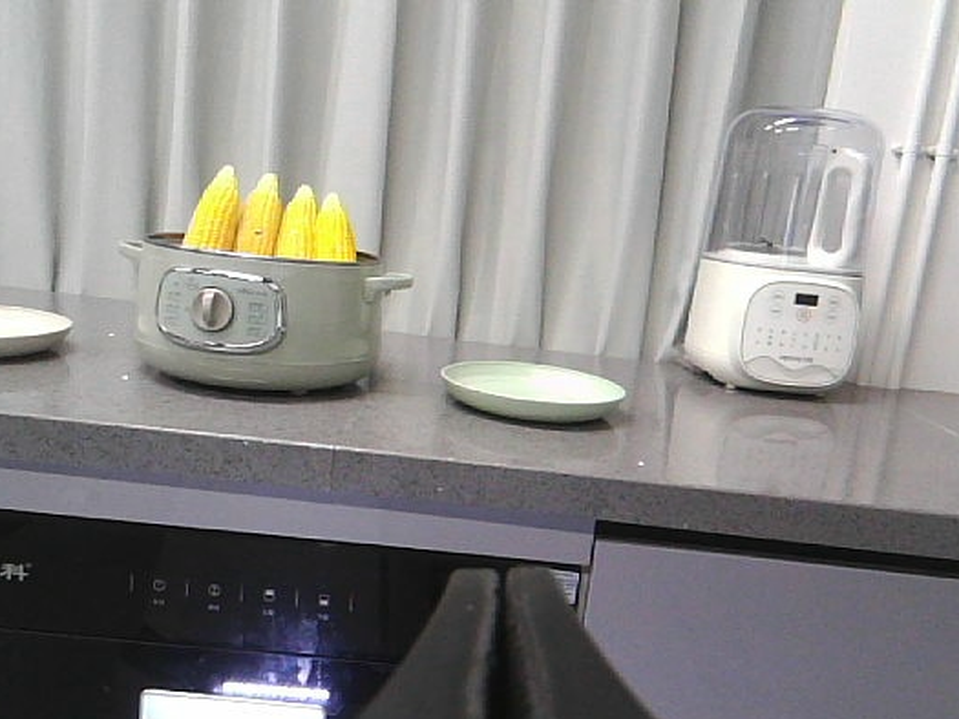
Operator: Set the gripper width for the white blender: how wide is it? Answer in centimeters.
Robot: 22.0
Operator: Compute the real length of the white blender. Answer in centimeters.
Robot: 35.5
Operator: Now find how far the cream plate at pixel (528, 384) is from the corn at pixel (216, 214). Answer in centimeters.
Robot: 37.8
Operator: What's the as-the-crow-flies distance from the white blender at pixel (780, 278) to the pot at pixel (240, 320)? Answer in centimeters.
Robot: 66.9
